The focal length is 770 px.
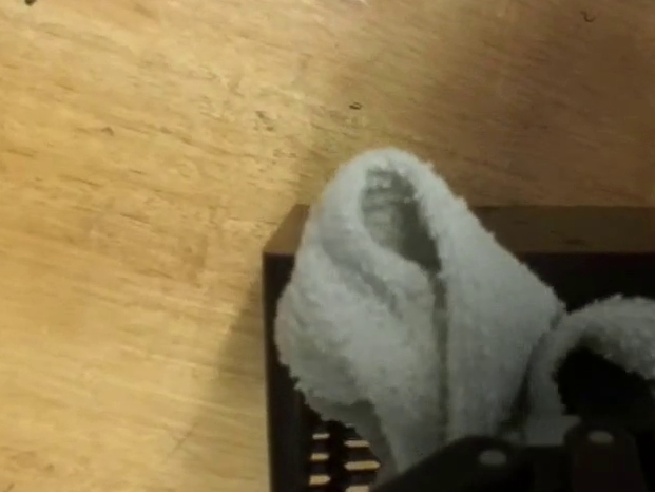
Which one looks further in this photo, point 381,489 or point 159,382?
point 159,382

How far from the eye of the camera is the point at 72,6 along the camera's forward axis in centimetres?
27.7

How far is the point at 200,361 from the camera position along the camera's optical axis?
0.291 meters

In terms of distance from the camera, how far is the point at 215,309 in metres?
0.289

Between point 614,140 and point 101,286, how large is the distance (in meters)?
0.192

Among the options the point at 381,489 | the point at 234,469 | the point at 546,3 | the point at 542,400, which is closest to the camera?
the point at 381,489

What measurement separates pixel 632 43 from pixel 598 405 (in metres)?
0.184

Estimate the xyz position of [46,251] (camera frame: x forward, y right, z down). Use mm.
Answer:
(287, -94, 3)

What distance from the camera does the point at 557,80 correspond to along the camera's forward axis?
27.7 centimetres

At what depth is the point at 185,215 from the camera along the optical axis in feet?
0.934

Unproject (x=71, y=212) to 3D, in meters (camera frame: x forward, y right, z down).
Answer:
(0.285, -0.086, -0.011)

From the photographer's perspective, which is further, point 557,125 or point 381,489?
point 557,125

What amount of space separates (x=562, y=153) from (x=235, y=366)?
0.473 feet

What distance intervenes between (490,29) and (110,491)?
0.218 metres

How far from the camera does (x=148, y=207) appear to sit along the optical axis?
28.4 centimetres

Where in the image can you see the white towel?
(413, 321)

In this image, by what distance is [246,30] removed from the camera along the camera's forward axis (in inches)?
10.89

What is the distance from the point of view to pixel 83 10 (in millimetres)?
277
